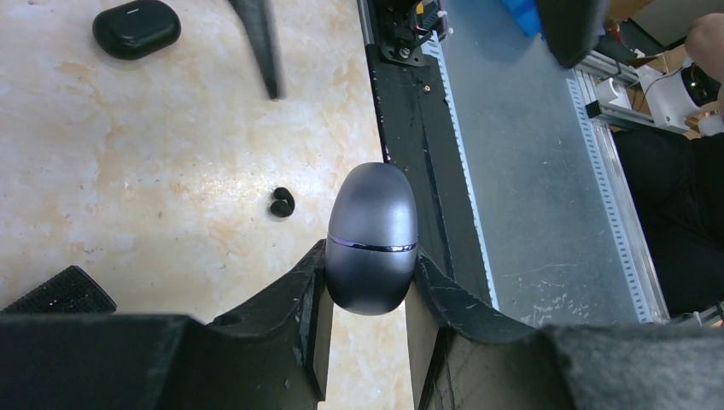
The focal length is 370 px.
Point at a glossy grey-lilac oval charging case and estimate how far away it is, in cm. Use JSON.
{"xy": [370, 254], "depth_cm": 10.2}
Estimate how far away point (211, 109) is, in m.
0.325
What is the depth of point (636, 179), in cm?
79.8
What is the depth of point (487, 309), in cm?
8.2
